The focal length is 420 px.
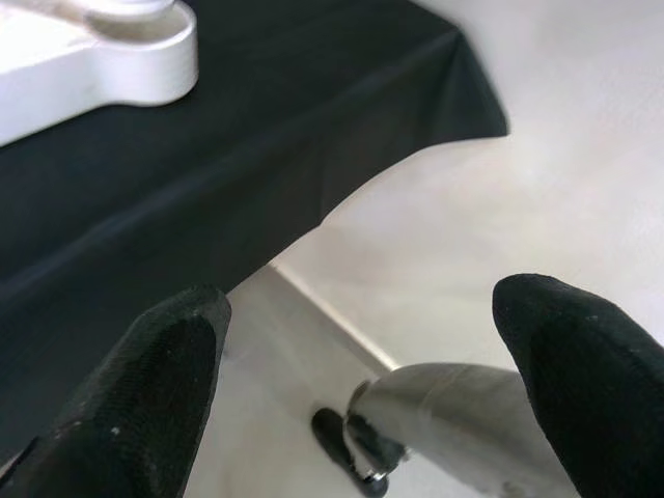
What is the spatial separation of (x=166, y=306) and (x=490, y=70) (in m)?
0.409

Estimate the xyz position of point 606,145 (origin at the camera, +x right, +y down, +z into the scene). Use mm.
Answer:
(243, -96, 387)

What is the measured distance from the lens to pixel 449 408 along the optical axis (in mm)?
347

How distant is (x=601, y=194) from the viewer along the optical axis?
1.366ft

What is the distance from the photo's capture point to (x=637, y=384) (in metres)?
0.063

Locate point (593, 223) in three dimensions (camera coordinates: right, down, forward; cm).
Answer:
(26.1, -2.8, 43.8)

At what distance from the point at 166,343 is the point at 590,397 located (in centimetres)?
7.0

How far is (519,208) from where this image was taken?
1.572ft

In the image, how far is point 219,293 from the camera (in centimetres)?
9.4

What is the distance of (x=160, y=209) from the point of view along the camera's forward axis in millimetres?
192

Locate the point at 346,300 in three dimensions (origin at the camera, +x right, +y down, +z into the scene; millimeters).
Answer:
(12, 101, 868)

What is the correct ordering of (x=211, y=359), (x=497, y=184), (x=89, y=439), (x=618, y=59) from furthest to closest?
1. (x=497, y=184)
2. (x=618, y=59)
3. (x=211, y=359)
4. (x=89, y=439)

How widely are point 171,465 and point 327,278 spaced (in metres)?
0.794

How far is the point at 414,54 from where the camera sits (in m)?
0.315

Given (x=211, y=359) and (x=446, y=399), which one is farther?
(x=446, y=399)

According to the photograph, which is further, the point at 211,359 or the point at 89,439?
the point at 211,359

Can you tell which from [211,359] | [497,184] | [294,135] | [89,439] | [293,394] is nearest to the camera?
[89,439]

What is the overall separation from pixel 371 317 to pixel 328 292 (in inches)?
4.20

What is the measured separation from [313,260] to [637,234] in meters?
0.556

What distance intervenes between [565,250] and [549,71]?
0.199 metres

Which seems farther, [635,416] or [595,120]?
[595,120]

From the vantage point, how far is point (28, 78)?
0.179 metres

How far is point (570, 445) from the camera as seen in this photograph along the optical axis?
0.073 meters
